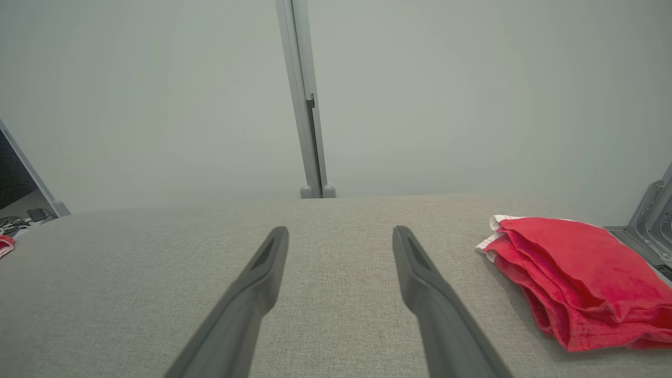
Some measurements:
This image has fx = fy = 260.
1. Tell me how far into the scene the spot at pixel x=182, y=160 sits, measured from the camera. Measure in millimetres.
808 mm.
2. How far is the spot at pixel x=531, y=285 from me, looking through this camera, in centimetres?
22.8 cm.
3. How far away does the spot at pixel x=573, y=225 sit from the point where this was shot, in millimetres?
282 mm.
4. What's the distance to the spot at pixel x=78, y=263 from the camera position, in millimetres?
364 mm.
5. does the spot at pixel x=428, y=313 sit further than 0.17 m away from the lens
No.
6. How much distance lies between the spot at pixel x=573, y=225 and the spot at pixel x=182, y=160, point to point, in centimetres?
92.9 cm.
